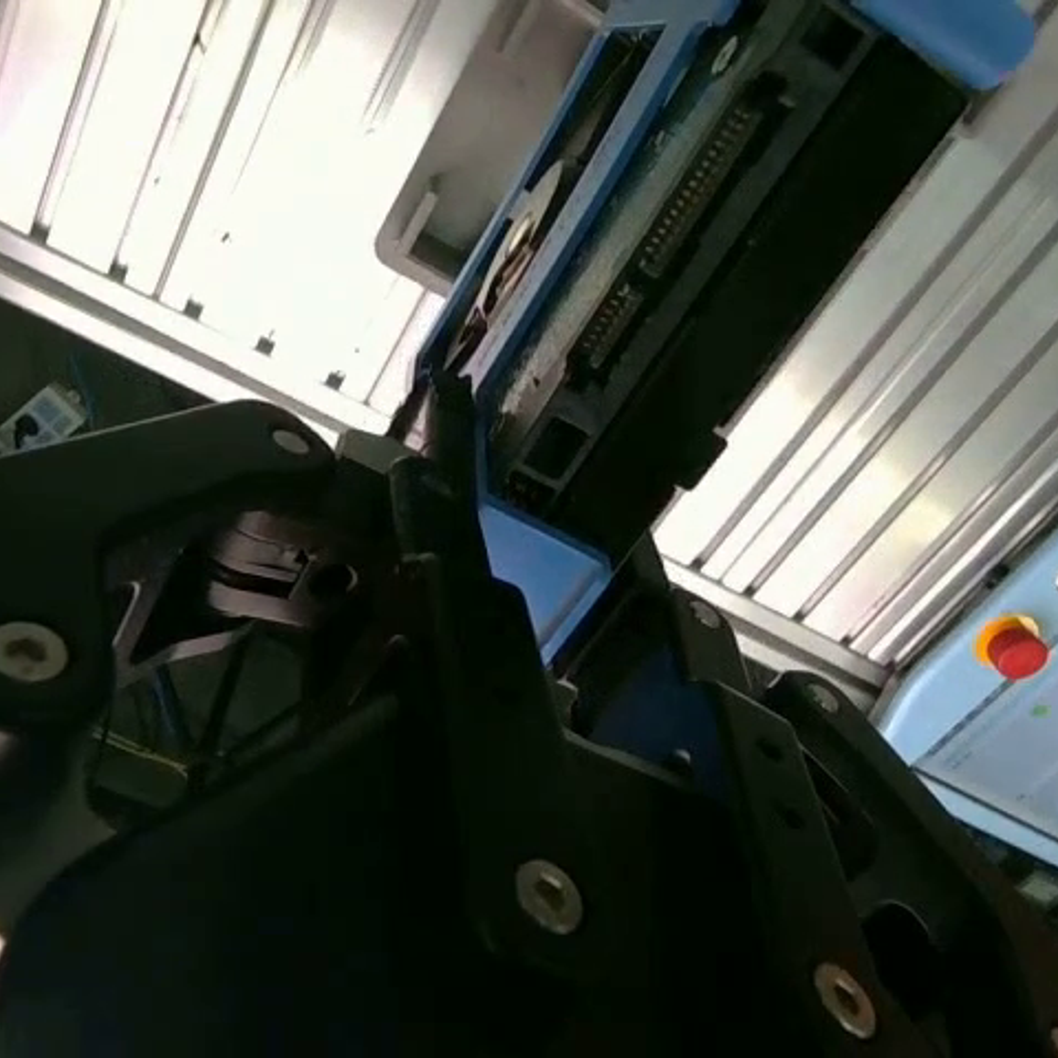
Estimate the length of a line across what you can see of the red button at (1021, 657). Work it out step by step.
Physical size ≈ 3.0 cm
Edge pixels: (997, 633), (1036, 672)
Size in pixels = sqrt((1036 - 997)^2 + (672 - 633)^2) = 55 px
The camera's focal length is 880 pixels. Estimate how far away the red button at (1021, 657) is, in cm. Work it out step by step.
Depth = focal length * physical size / size in pixels = 880 * 3.0 / 55 = 48.0 cm
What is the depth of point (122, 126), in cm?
40.4
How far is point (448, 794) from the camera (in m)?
0.07
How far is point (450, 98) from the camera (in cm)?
39.8
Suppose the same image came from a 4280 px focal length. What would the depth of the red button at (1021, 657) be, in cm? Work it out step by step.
Depth = focal length * physical size / size in pixels = 4280 * 3.0 / 55 = 233.5 cm
